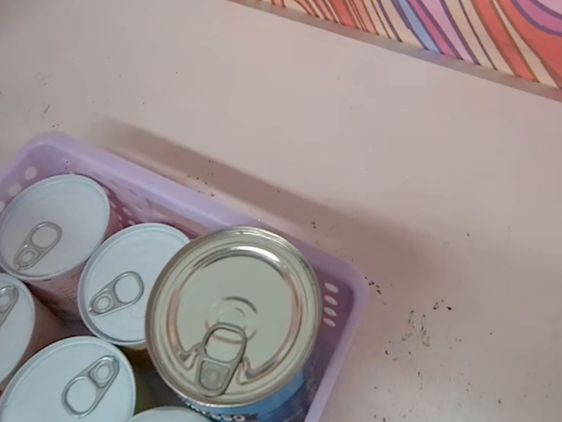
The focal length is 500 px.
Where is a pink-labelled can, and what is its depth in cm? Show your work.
Pixel: (52, 226)
Opposite edges: (30, 288), (77, 175)
Apparent size = √((77 − 30)² + (288 − 175)²) = 122 px
True size ≈ 7.9 cm
Distance from the camera = focal length × true size ÷ apparent size = 500 × 7.9 ÷ 122 = 32.4 cm
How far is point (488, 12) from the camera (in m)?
0.487
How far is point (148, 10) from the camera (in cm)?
57.3
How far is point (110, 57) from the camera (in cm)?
52.9
